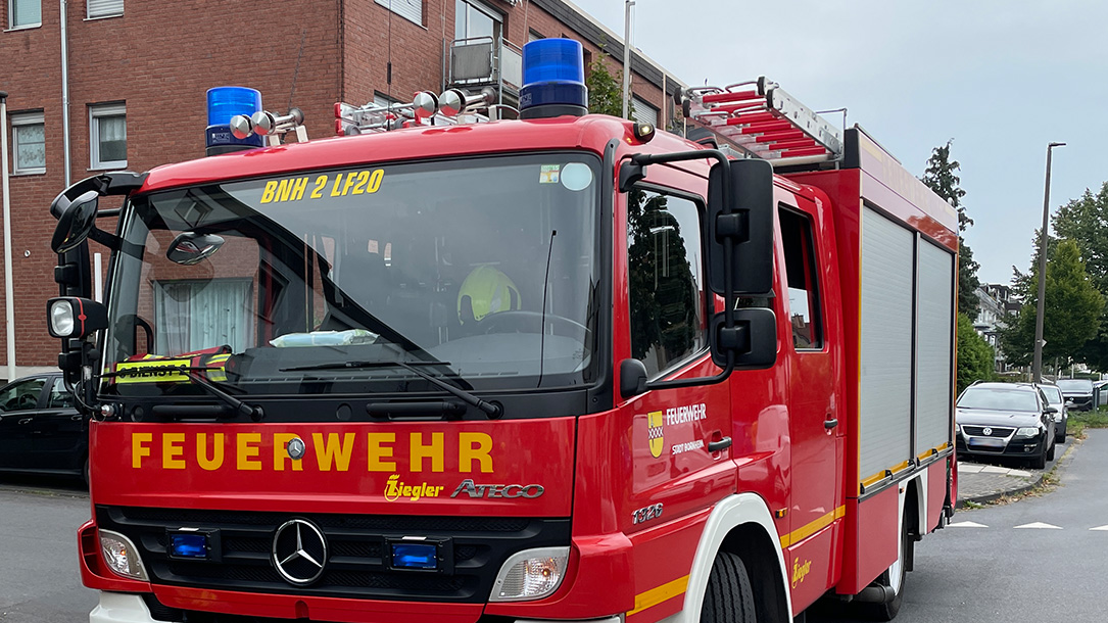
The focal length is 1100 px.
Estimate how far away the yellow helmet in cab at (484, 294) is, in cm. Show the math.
Edge pixels: (456, 310), (519, 292)
Physical size ~ 20.9 cm
Apparent size = sqrt((519 - 456)**2 + (310 - 292)**2) = 66 px
Depth = focal length * physical size / apparent size = 1100 * 20.9 / 66 = 348.3 cm
